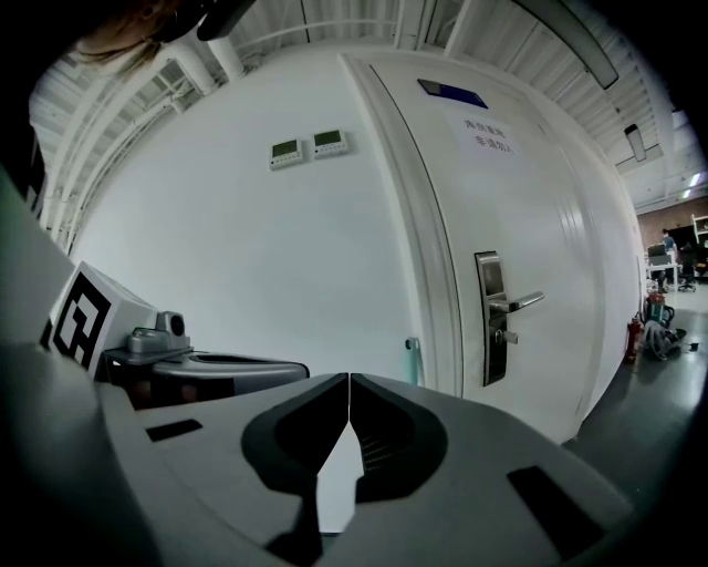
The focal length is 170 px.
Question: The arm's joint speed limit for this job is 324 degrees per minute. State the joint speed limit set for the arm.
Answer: 324 degrees per minute

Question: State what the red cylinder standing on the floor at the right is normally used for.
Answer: Putting out fires

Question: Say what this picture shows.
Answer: A wide-angle view over a gripper shows a closed white door with a metal lock, two small wall panels beside it, and an open work area off to the right.

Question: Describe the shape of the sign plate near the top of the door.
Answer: It is a flat, narrow rectangle.

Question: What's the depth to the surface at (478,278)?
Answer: Approximately 33.4 centimetres.

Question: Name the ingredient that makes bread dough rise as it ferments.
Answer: Yeast

